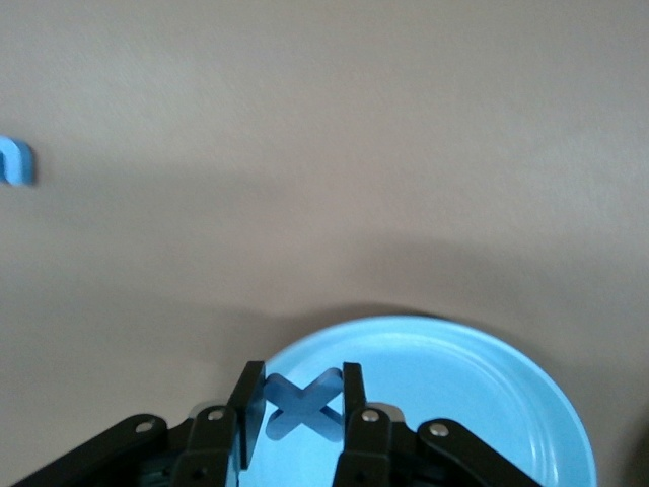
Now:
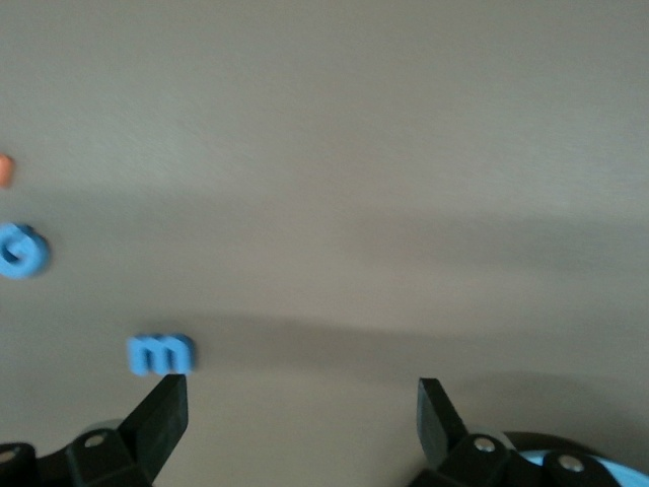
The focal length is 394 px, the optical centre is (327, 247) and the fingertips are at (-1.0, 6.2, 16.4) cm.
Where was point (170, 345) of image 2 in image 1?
[3, 147]
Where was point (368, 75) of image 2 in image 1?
out of view
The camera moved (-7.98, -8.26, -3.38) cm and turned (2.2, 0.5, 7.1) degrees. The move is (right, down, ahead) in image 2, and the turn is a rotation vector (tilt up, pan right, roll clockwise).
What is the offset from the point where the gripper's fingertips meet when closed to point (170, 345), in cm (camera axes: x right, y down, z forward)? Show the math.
Match in image 1: (3, 147)
Lens distortion: small
Without the rotation = (3, 147) rotated by (-2.2, -0.5, -7.1) degrees = (-9, 203)
Shift in x = -9 - 170 = -179 px
Pixels from centre = -9 - 327 = -336 px
Depth = (focal length · move right - pixels from centre · move ahead) / shift = (394 · (-7.98) - (-336) · (-3.38)) / (-179) = (-3144.12 - 1135.68) / (-179) = -4279.8 / (-179) = 23.9 cm
Right of the camera = (x - centre x) · depth / focal length = (170 - 327) · 23.9 / 394 = -9.5 cm
Down from the camera = (y - centre y) · depth / focal length = (345 - 247) · 23.9 / 394 = 5.9 cm
Offset = (right, down, depth) - fingertips = (-9.5, 5.9, 23.9) - (-1.0, 6.2, 16.4) = (-8.5, -0.3, 7.5) cm
Would the fingertips close on that exact spot? no
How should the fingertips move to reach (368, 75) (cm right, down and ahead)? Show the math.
Match in image 1: out of view, so can't triangulate
Depth ≈ 22.3 cm
Right of the camera = (x - centre x) · depth / focal length = (368 - 327) · 22.3 / 394 = 2.3 cm
Down from the camera = (y - centre y) · depth / focal length = (75 - 247) · 22.3 / 394 = -9.7 cm
Offset = (right, down, depth) - fingertips = (2.3, -9.7, 22.3) - (-1.0, 6.2, 16.4) = (3.3, -15.9, 5.9) cm
Would the fingertips close on that exact spot? no
